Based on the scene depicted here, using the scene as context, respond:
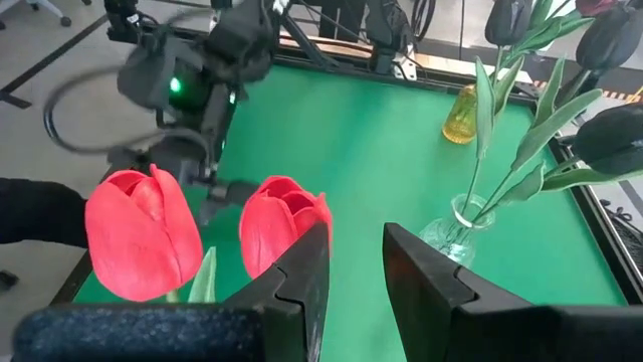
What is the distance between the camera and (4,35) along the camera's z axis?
2217 mm

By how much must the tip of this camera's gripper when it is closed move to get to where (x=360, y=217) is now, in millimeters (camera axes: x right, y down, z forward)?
(43, 34, 396)

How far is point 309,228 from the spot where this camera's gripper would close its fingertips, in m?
0.019

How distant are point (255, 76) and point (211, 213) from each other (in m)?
0.175

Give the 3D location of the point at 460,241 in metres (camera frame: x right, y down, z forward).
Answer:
(0.158, 0.068, 0.380)

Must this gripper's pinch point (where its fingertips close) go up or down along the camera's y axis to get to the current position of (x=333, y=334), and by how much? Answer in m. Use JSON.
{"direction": "down", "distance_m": 0.162}

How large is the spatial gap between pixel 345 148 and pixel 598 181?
0.416 m

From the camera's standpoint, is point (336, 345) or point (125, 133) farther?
point (125, 133)

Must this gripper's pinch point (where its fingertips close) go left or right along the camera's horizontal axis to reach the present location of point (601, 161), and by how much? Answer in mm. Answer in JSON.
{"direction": "right", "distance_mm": 142}

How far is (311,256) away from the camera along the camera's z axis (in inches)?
3.05

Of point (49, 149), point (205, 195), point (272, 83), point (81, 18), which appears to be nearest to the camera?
point (205, 195)

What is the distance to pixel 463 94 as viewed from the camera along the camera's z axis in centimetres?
60.2

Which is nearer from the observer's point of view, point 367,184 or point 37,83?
point 367,184

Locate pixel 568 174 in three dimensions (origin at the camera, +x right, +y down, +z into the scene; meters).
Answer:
(0.182, -0.007, 0.241)

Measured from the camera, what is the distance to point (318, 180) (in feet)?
1.793

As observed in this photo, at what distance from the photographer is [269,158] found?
0.567 metres

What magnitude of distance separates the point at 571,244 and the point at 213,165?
55.2 cm

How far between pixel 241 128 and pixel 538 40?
493 mm

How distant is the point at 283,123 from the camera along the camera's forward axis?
63.4 cm

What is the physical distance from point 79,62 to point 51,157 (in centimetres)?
89.0

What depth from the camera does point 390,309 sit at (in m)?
0.417

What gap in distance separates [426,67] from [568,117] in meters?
0.580

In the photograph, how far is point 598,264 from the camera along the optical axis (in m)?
0.495

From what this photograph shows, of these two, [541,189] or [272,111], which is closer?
[541,189]

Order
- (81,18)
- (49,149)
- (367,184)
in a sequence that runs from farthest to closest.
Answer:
(81,18), (49,149), (367,184)

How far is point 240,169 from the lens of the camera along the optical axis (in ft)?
1.786

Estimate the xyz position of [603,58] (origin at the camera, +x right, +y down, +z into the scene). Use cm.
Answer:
(21.3, -9.6, 24.7)
